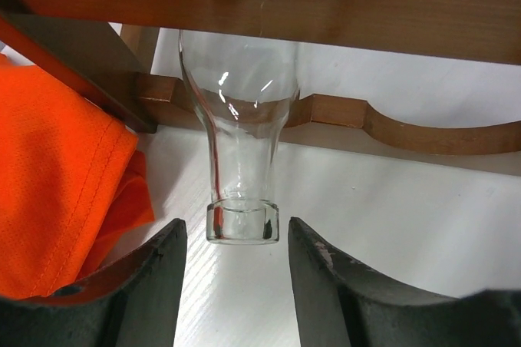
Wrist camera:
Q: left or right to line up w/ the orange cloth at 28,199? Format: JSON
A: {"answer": "left"}
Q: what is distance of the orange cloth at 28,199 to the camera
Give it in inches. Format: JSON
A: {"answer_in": 5.6}
